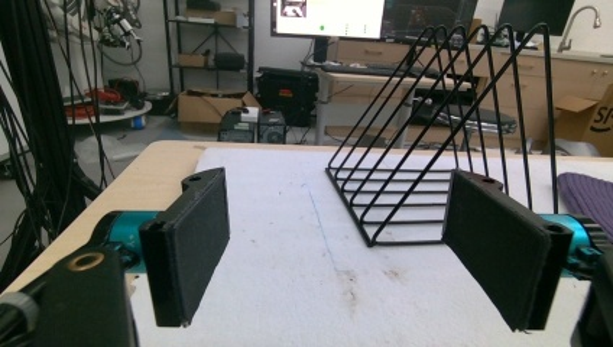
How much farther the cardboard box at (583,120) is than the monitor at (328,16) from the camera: 0.86 m.
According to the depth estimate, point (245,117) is 1.65 m from the camera.
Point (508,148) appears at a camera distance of 2.89 m.
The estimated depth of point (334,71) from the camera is 1.54 m.
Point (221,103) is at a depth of 2.48 m.
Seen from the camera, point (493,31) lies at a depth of 2.82 m.
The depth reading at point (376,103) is 2.05 m.
